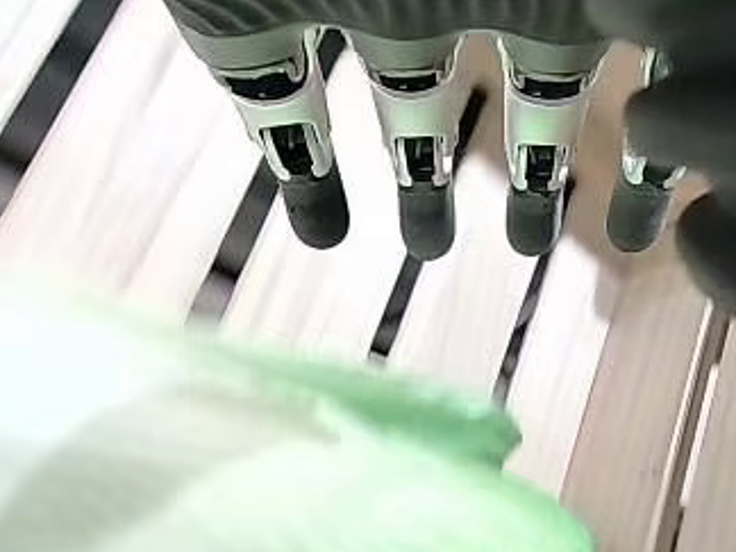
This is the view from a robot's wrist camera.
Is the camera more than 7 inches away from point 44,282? Yes
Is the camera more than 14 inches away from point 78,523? No
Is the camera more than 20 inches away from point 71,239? No
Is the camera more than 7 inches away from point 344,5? No
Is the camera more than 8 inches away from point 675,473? Yes
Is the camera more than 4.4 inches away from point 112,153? Yes
